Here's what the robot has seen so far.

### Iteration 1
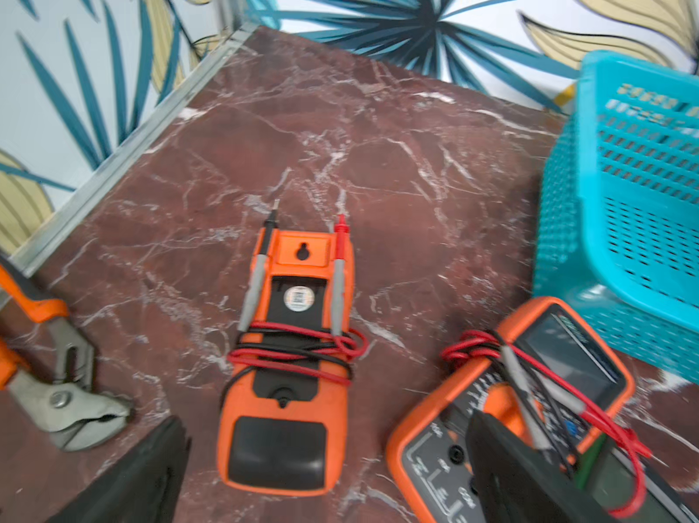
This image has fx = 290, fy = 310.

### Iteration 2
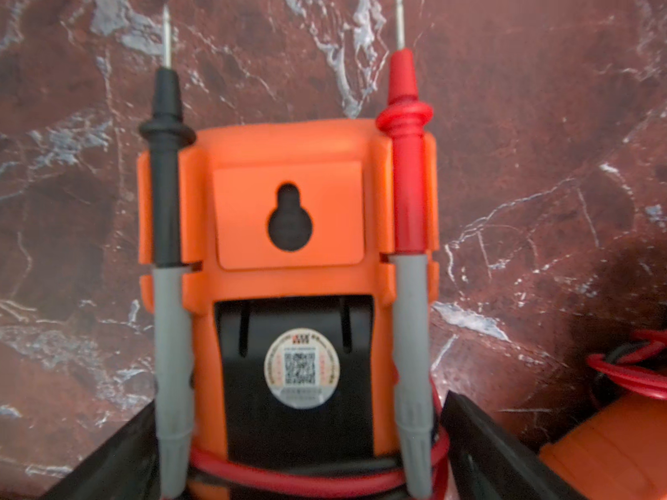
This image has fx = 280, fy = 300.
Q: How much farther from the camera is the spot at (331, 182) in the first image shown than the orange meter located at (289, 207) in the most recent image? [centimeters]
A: 24.4 cm
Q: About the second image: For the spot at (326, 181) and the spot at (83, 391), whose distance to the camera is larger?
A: the spot at (83, 391)
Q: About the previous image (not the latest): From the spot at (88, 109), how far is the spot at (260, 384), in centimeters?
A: approx. 35.4 cm
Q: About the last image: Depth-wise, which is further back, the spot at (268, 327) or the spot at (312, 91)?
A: the spot at (312, 91)
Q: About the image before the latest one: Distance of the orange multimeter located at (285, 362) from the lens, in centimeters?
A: approx. 19.1 cm
